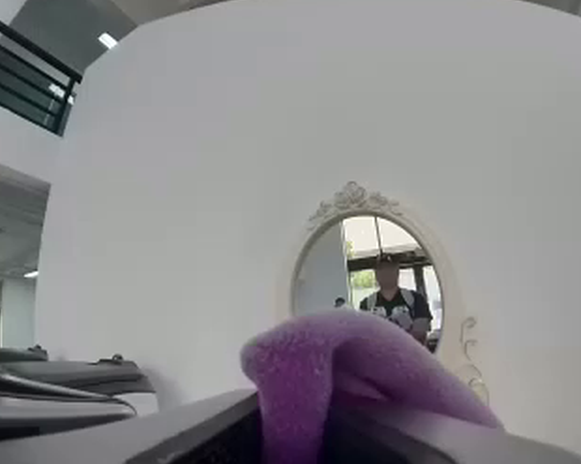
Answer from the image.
The spot at column 94, row 62 farther than the spot at column 45, row 345 by, in meters? Digits only.
=> 0.83
Along the viewing direction, how far away is the spot at column 351, row 72, in meters? Digits only.
=> 1.01
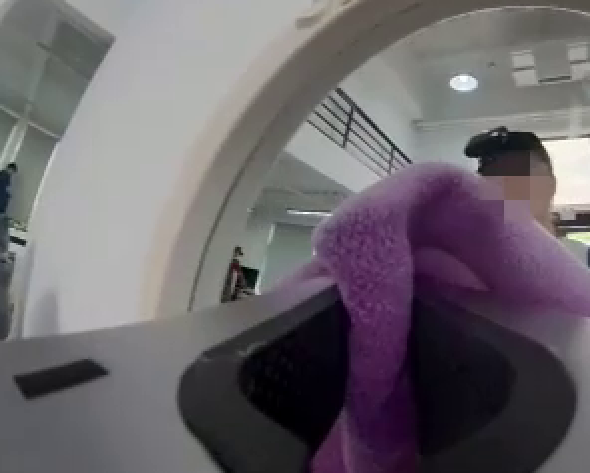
The spot at column 413, row 26 farther than the spot at column 339, row 268 by, in meters? Digits only.
=> 0.12
Along the viewing direction, how far away is the spot at column 399, row 300, in meters? Digits only.
=> 0.09
